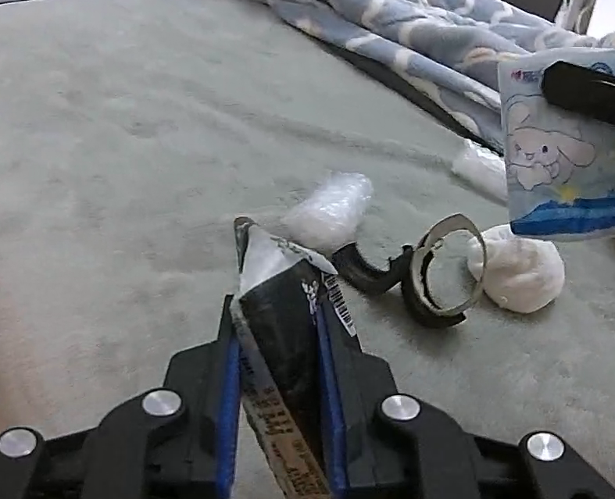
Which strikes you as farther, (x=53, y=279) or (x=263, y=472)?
(x=53, y=279)

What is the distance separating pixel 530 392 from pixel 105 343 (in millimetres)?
234

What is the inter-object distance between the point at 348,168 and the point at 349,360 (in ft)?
1.040

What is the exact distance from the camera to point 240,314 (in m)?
0.111

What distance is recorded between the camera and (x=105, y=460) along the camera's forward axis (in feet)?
0.213

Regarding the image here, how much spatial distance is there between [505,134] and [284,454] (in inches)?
5.66

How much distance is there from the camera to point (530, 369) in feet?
0.855

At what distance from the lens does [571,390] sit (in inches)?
9.84

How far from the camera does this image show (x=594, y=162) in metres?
0.159

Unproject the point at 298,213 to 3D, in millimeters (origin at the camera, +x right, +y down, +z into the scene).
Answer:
(-5, -22, 295)

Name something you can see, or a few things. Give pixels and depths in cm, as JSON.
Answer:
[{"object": "blue packet", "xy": [571, 174], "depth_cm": 16.3}, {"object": "black carton", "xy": [294, 377], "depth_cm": 10.7}]

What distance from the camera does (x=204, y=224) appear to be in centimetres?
30.8

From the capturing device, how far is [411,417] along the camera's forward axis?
78mm

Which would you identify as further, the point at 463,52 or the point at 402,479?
the point at 463,52

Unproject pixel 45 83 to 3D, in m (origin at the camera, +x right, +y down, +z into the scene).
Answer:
(-0.269, -0.165, 0.419)

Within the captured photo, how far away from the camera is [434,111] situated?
0.539 metres

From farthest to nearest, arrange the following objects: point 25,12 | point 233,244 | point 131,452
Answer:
point 25,12, point 233,244, point 131,452

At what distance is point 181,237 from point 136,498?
0.246 meters
